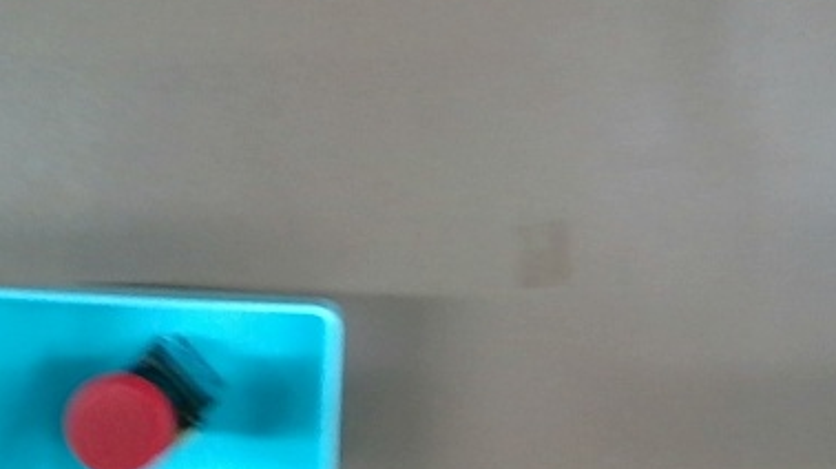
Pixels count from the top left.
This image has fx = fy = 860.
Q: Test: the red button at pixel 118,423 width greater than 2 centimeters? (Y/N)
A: Y
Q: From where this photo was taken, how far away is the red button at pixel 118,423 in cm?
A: about 30.6 centimeters
